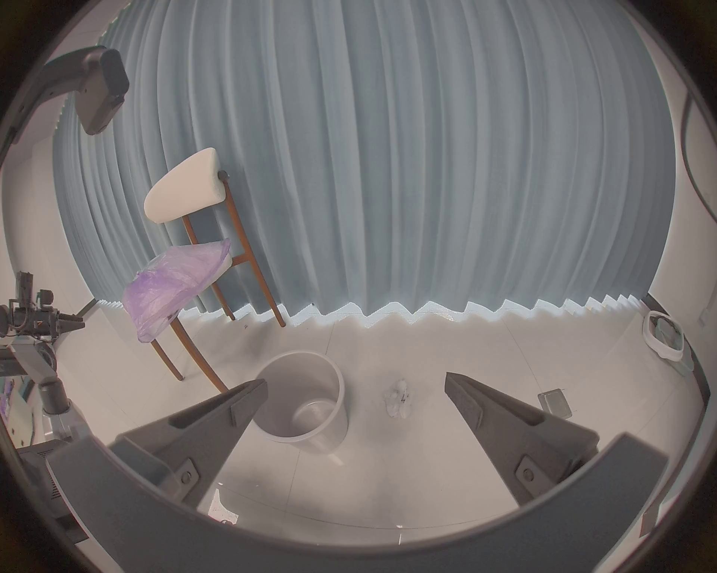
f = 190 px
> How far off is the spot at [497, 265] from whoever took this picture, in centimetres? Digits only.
69.5
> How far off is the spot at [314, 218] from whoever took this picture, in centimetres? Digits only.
69.2
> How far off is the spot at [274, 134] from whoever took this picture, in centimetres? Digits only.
54.4
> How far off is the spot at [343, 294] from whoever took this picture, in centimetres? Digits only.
89.6
